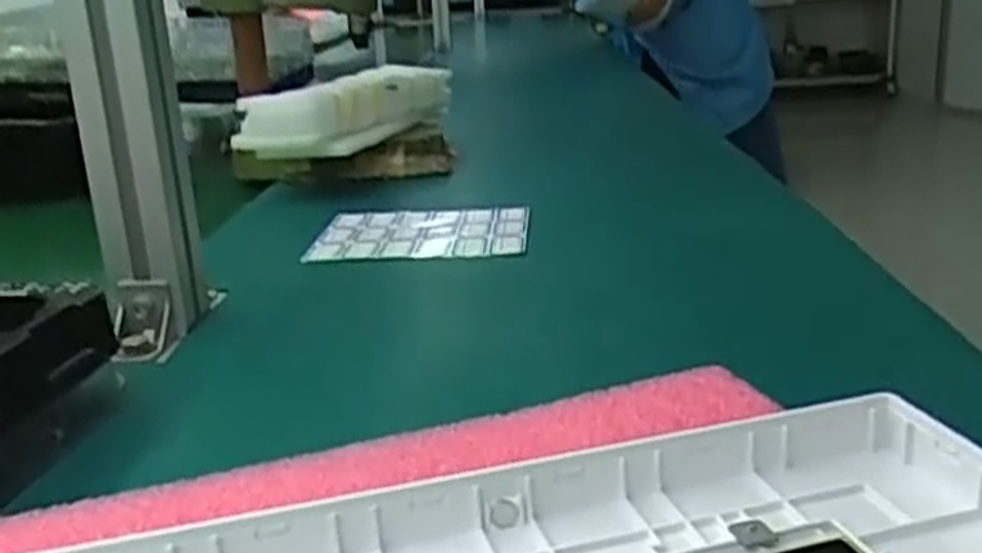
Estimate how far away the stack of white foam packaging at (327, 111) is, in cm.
96.0
